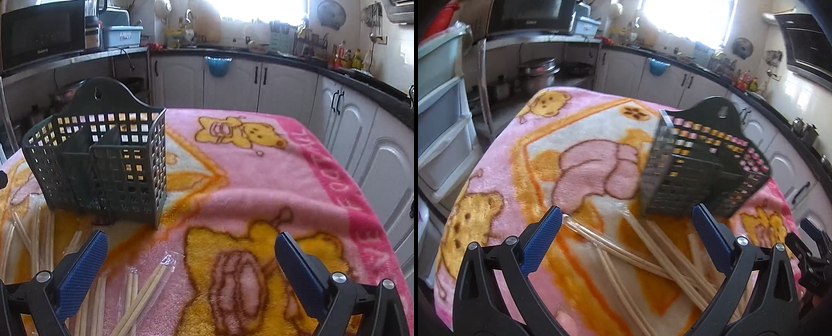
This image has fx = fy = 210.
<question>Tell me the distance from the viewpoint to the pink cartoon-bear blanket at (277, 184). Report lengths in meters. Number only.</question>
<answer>0.315</answer>
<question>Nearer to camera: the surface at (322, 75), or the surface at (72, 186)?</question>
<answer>surface at (72, 186)</answer>
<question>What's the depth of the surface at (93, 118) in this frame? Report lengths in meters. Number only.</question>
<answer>0.241</answer>
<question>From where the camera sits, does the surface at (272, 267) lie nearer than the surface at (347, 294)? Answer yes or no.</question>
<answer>No</answer>
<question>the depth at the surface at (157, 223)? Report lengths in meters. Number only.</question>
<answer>0.231</answer>
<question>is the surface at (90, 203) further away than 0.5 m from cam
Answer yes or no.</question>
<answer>No</answer>
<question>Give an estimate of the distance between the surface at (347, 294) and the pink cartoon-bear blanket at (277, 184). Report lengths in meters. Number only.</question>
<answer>0.270</answer>
